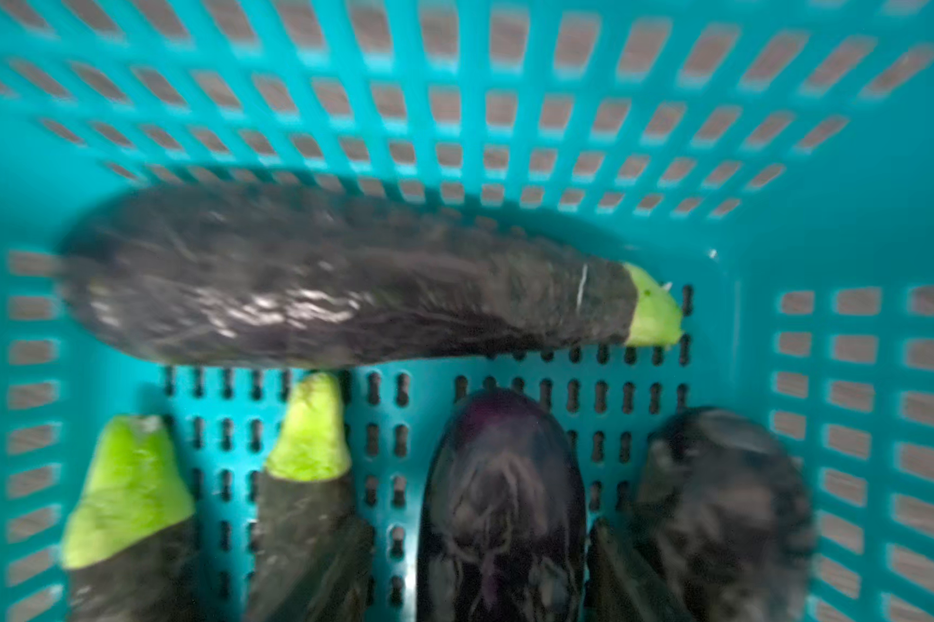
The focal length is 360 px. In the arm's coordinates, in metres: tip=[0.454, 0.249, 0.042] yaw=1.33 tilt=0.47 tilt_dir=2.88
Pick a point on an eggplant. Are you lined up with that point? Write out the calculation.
Eggplant: at (499, 521)
Going straight down, the gripper lands at: (493, 533)
Error right in the image ≈ 0.001 m
Error up in the image ≈ 0.013 m
Image right, in the arm's axes = (cos(yaw), sin(yaw)) = (cos(1.33), sin(1.33)) = (0.238, 0.971)
Image up, in the arm's axes = (-sin(yaw), cos(yaw)) = (-0.971, 0.238)
Move = error right × image right + error up × image up = 0.001 × (0.238, 0.971) + 0.013 × (-0.971, 0.238) = (-0.012, 0.004) m
Target = tip + move = (0.454, 0.249) + (-0.012, 0.004) = (0.442, 0.253) m
Distance to move = √((-0.012)² + 0.004²) = 0.013 m
Lined up (within 0.02 m)? 0.013 < 0.02, so yes
